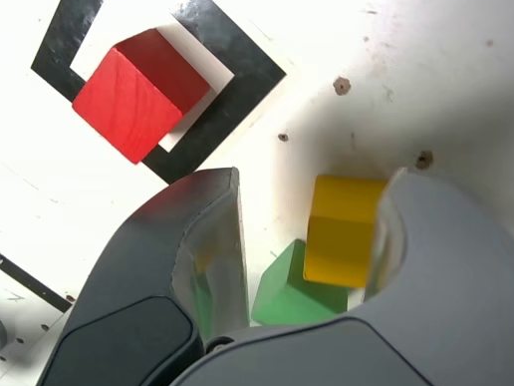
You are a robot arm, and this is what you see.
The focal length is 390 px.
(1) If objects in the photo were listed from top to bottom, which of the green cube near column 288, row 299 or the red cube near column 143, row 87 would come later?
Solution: The green cube
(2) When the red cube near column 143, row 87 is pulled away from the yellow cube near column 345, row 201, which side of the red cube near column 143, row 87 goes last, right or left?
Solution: Right
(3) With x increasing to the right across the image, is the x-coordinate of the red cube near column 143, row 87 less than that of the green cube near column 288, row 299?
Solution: Yes
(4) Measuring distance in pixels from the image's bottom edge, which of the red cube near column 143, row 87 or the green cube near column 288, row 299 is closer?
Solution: The green cube
